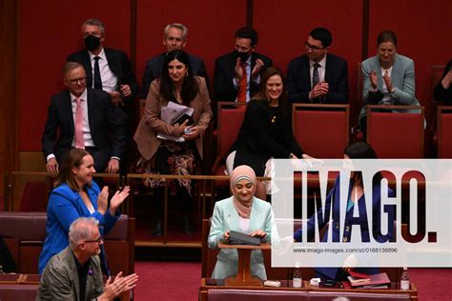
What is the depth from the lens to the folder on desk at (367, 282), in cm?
1260.9
